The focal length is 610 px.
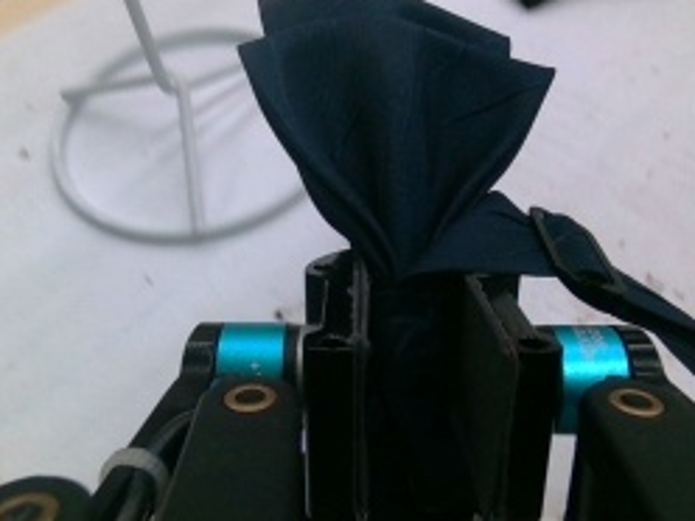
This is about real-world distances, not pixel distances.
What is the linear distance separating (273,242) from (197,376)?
6.83 inches

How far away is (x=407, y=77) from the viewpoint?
0.310ft

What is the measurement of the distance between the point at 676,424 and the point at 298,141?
0.202ft

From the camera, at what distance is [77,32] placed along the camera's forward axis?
338 millimetres

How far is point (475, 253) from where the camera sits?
9.5 cm

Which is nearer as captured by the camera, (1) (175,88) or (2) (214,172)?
(2) (214,172)

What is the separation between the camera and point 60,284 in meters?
0.25

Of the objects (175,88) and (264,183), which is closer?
(264,183)

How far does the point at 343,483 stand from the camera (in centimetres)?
8.2

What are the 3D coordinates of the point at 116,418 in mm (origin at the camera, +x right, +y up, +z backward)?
(-83, -57, -216)

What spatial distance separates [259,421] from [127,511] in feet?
0.05

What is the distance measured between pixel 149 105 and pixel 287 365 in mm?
254

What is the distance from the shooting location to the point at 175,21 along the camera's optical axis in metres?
0.34

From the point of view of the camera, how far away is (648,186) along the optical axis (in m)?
0.26

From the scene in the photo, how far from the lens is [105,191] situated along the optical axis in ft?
0.90

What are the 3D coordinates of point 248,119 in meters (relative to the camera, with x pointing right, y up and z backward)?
(-0.048, 0.068, -0.295)

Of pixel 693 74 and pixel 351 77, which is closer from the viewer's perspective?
pixel 351 77

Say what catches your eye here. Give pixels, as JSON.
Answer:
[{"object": "navy bow tie", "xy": [390, 121]}]
